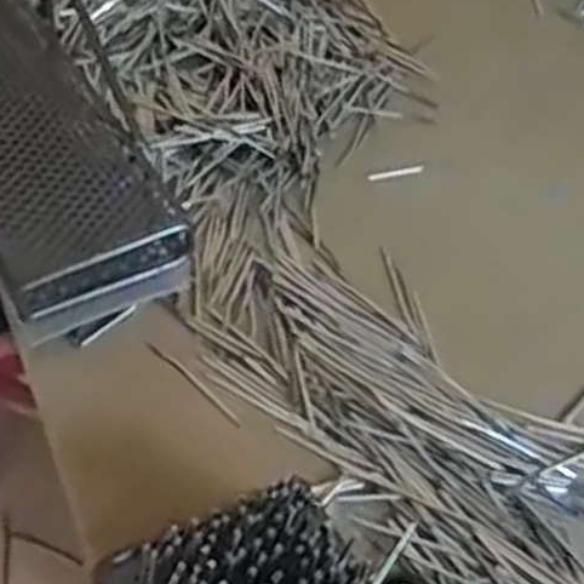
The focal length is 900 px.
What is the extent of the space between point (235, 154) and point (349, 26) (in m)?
0.257

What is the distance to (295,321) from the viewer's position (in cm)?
77.1

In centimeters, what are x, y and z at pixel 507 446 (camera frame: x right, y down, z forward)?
(16.4, 11.8, 70.0)

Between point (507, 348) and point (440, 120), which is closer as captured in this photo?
point (507, 348)

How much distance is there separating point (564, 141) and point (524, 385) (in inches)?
12.46

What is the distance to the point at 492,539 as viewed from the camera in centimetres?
65.0

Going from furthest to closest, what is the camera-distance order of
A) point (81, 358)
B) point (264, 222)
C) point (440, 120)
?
point (440, 120)
point (264, 222)
point (81, 358)

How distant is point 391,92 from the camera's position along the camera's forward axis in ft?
3.217

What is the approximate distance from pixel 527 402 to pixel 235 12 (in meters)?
0.549

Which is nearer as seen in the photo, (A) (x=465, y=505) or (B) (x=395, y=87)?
(A) (x=465, y=505)

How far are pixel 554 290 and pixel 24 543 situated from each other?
29.97 inches

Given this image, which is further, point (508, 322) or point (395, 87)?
point (395, 87)

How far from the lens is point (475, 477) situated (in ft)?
2.234

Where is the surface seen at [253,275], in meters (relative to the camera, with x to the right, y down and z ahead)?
(-0.034, -0.015, 0.803)

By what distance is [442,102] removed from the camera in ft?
3.221

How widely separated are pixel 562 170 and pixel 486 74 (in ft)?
0.553

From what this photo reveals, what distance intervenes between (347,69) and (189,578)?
2.101 ft

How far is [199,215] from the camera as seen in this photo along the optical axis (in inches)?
33.34

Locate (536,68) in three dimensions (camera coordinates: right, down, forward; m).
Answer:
(0.279, -0.256, 1.037)

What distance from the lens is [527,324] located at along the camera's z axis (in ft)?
2.639

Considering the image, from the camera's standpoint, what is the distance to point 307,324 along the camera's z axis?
0.771 metres

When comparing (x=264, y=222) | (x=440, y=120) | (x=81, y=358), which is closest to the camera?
(x=81, y=358)

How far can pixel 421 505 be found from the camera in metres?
0.664
